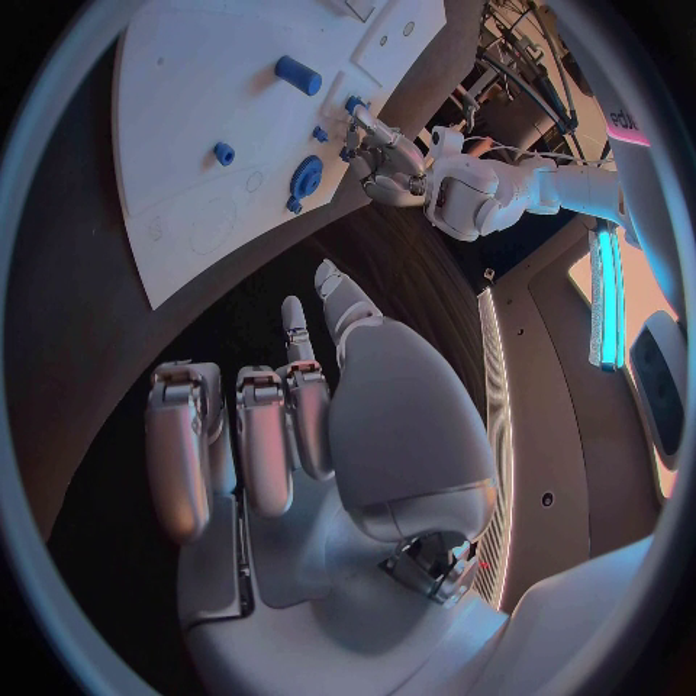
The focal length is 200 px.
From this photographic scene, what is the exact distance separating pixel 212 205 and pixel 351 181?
1.335ft

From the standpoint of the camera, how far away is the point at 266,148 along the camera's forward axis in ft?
0.52

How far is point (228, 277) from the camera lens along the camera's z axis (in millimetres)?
304

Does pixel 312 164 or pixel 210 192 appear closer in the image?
pixel 210 192

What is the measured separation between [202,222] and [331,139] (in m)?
0.22

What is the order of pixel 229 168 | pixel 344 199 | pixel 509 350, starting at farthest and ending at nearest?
pixel 509 350 → pixel 344 199 → pixel 229 168

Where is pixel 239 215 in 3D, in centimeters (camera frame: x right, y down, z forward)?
(-12.9, -13.4, 20.5)

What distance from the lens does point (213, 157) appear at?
110mm

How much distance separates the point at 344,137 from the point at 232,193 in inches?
8.37

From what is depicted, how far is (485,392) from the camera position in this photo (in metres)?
1.52

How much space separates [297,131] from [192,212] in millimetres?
143

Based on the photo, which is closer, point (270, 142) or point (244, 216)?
point (270, 142)

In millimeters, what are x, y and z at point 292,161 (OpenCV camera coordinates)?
(-67, -201, 212)

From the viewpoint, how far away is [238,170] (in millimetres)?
151

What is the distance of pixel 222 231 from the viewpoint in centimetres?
19.6

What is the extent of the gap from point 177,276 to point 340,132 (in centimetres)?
28.6

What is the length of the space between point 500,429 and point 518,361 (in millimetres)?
665

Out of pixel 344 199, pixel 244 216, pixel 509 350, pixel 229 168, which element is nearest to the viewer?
pixel 229 168

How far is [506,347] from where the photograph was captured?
1.68 m

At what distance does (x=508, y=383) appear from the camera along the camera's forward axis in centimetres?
144.5

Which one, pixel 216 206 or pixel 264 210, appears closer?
pixel 216 206

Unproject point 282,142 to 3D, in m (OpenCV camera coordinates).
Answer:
(-0.069, -0.189, 0.170)

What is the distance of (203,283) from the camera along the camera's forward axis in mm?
245
